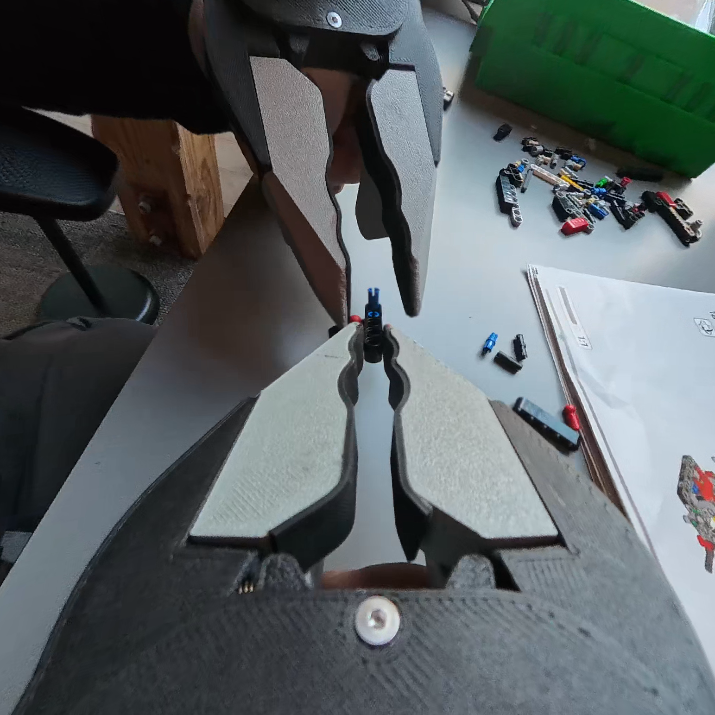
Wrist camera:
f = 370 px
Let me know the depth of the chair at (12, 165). Around 0.237 meters
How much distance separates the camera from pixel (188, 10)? Around 0.195 meters
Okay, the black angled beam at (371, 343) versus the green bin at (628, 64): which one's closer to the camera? The black angled beam
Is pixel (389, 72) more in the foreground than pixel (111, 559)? No
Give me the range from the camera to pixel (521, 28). Around 0.345 meters
